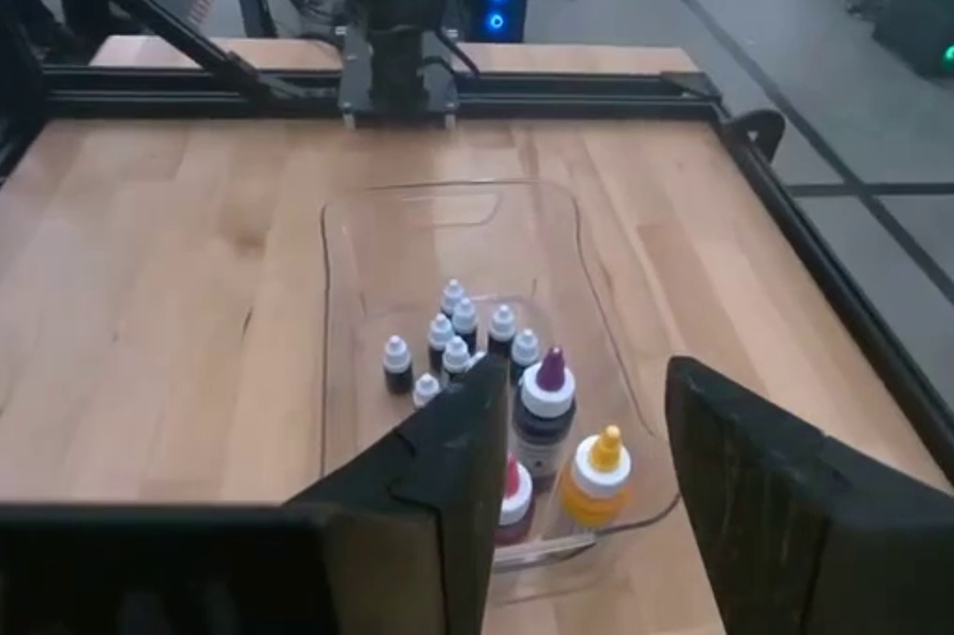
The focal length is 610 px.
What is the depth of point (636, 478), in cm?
39.9
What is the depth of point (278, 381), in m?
0.423
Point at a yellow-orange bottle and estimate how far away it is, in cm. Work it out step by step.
Position in the image: (593, 487)
Opposite edges: (564, 472), (627, 481)
Span in pixels = √((627 - 564)² + (481 - 472)²) = 64 px
Real span ≈ 3.1 cm
Distance from the camera = focal length · real span / span in pixels = 610 · 3.1 / 64 = 29.5 cm
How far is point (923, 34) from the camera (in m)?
3.203
